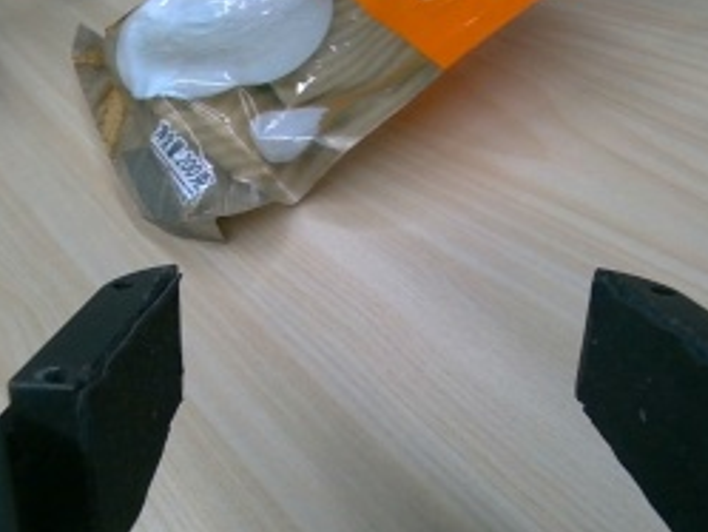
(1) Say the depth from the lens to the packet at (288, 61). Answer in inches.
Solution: 8.3 inches.
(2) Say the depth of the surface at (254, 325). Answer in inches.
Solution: 7.0 inches.
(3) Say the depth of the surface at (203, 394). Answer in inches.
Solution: 6.6 inches.
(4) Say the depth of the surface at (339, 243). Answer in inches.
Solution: 7.5 inches.
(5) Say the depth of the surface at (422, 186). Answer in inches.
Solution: 7.9 inches.
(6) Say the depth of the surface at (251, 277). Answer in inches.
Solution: 7.4 inches.
